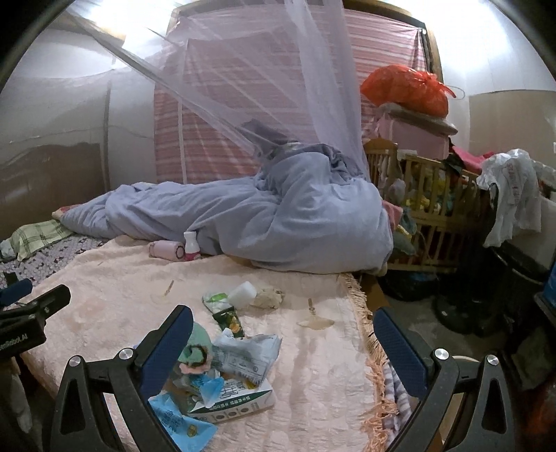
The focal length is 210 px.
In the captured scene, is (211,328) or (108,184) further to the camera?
(108,184)

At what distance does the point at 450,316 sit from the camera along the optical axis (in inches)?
34.27

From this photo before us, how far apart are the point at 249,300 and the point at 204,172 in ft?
4.586

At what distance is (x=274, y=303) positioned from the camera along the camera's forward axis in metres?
0.434

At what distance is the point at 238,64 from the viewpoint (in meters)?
0.425

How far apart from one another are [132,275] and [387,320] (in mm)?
679

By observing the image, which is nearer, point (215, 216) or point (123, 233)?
point (215, 216)

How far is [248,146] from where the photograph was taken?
2.171ft

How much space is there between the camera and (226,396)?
216 mm

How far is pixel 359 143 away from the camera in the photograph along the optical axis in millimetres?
569

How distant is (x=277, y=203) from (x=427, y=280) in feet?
3.323

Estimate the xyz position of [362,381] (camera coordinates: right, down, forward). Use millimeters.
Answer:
(122, 198, 253)

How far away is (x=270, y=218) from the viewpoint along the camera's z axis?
0.511 m

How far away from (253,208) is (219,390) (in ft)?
1.395

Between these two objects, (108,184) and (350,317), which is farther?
(108,184)

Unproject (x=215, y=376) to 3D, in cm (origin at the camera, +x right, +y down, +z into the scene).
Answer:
(-9.0, 18.1, 25.0)

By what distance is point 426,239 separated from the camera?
95.5 cm

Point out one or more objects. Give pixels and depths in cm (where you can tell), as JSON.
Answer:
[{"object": "green-and-white carton", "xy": [236, 401], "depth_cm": 21.0}, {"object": "wooden crib", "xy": [438, 205], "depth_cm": 86.9}, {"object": "blanket", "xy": [312, 375], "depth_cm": 27.7}, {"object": "green packet", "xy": [217, 300], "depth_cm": 45.2}, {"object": "blue bag", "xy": [177, 419]}, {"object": "white block", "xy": [243, 294], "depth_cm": 43.1}]
